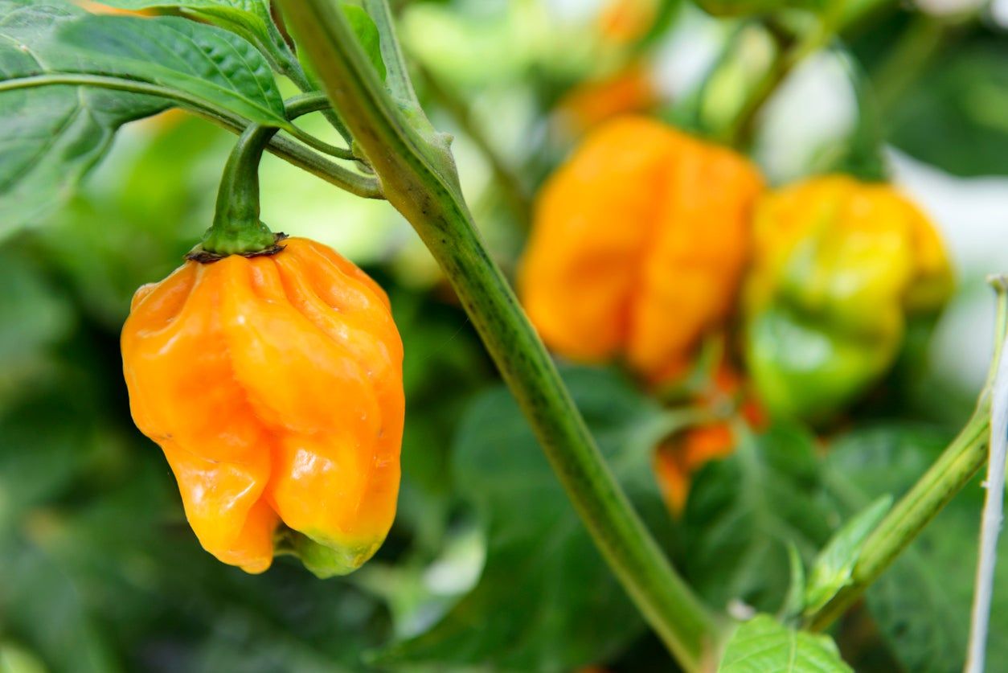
How wide does the hand have to open to take the yellow-green pepper near (834, 291)? Use a full sentence.
=> The breadth of the yellow-green pepper near (834, 291) is about 4.2 centimeters.
How wide is the wrinkled orange pepper near (273, 399) where the fingers would close on it? Use a full sentence.
=> The estimated width of the wrinkled orange pepper near (273, 399) is 4.6 centimeters.
Distance of the wrinkled orange pepper near (273, 399) from the lens? Use a full sentence.
=> The wrinkled orange pepper near (273, 399) appears at a camera distance of 20.6 centimeters.
